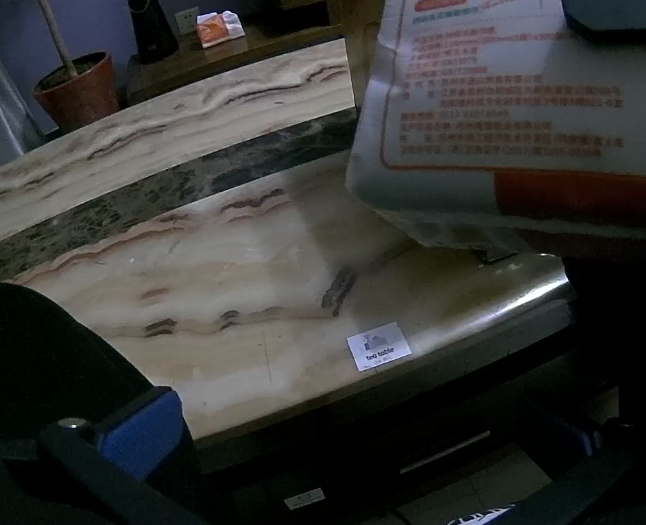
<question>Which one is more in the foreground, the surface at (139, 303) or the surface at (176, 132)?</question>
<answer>The surface at (139, 303)</answer>
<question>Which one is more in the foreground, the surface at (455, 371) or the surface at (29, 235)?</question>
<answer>The surface at (455, 371)</answer>
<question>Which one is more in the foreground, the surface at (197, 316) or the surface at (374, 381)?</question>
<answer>The surface at (374, 381)</answer>
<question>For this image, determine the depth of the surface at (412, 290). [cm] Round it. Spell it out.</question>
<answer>Forty-five centimetres</answer>
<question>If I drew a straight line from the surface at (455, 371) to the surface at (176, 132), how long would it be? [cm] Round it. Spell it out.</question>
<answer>Fifty-eight centimetres</answer>
